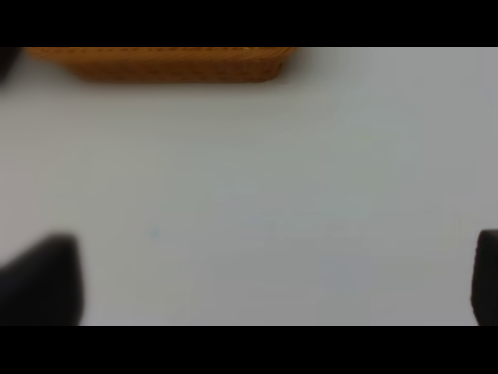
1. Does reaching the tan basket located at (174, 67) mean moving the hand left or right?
left
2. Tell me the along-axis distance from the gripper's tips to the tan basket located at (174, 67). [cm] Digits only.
40.8
